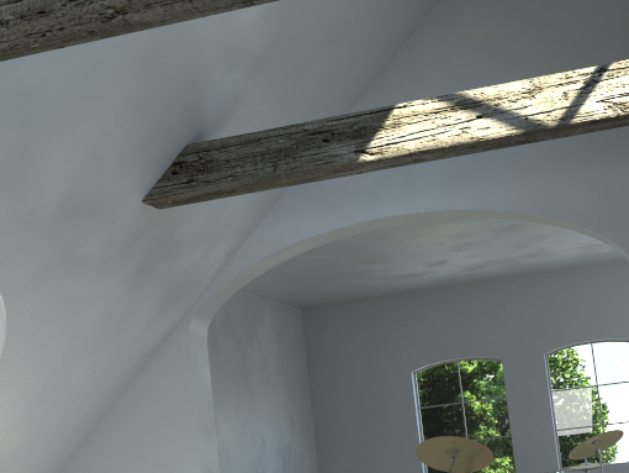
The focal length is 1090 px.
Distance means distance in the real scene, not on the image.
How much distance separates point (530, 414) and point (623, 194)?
17.8 feet

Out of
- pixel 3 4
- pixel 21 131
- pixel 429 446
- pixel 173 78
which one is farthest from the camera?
pixel 429 446

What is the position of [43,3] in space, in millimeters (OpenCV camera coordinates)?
(-754, -648, 3206)

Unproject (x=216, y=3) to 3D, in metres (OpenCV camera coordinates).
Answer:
(-0.27, -0.65, 3.17)

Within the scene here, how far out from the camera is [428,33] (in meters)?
6.28

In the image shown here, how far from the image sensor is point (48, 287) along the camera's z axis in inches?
202

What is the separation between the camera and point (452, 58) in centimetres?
621

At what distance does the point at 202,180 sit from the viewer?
5.18 meters

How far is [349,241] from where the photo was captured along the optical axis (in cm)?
845

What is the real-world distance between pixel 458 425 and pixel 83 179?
711 centimetres

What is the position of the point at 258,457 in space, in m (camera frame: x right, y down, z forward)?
(-0.51, 2.00, 9.87)

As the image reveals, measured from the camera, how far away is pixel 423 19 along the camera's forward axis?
6.30m

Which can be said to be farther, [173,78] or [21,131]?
[173,78]

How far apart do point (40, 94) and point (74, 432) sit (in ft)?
8.99

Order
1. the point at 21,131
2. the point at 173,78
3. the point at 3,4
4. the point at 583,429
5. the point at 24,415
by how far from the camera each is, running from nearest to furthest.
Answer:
the point at 3,4, the point at 21,131, the point at 173,78, the point at 24,415, the point at 583,429

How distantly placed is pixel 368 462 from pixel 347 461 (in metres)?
0.23

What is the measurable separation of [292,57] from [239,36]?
1.74 ft

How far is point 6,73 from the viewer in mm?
4004

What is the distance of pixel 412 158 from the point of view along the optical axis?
496 centimetres

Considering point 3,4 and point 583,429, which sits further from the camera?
point 583,429

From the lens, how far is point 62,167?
15.1ft

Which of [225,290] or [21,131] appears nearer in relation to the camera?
[21,131]

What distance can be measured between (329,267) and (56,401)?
3.89 meters
